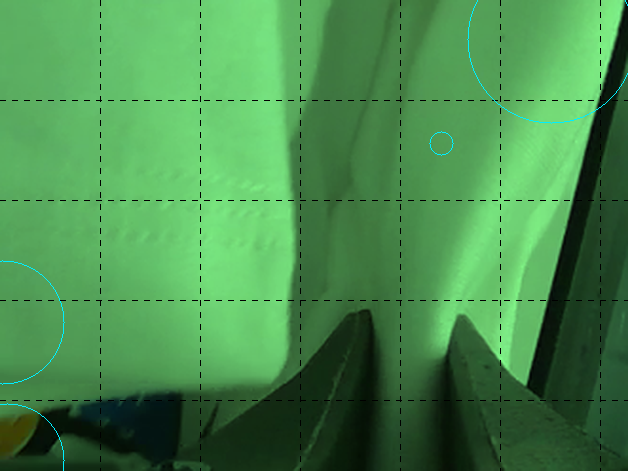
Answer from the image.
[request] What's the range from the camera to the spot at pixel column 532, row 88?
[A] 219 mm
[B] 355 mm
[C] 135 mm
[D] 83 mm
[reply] [C]
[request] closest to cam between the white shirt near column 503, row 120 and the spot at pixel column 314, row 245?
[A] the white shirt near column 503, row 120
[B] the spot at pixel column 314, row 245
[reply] [A]
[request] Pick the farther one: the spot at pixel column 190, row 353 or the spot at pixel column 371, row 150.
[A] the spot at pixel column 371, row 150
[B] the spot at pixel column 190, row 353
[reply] [A]
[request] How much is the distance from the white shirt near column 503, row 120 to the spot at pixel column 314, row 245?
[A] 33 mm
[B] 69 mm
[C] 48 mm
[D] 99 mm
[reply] [C]
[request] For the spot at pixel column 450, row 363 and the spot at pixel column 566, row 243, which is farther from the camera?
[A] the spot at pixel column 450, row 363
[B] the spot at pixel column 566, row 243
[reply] [B]
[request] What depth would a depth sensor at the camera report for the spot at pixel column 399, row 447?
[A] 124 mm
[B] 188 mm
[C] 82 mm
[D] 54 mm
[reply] [A]
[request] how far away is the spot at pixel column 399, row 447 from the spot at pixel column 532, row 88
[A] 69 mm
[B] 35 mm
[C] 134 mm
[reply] [A]
